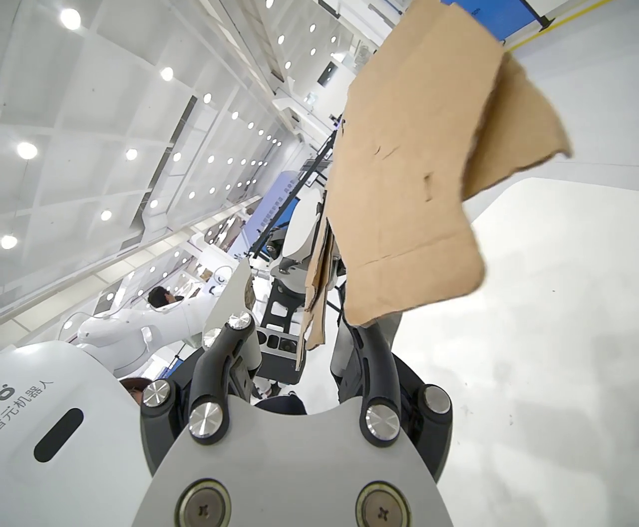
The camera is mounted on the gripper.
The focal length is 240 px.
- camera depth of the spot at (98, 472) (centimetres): 27
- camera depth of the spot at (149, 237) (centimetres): 545
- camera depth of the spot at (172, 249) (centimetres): 549
